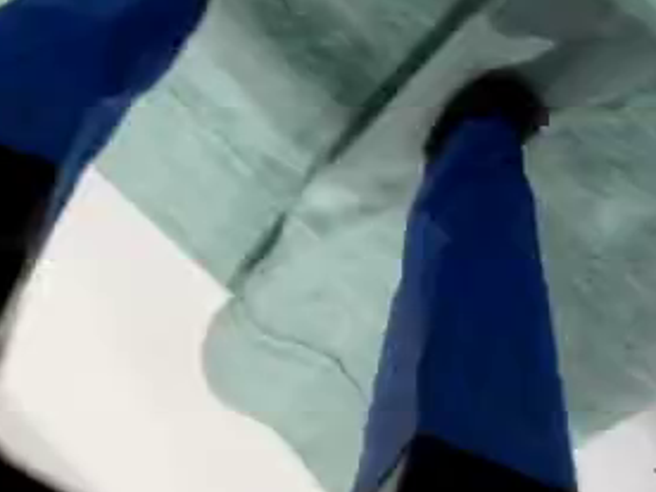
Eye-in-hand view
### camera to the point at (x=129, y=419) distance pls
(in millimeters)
231

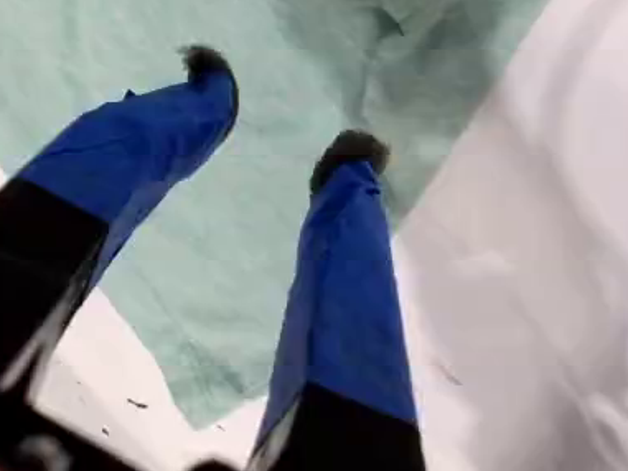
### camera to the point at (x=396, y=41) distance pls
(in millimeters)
257

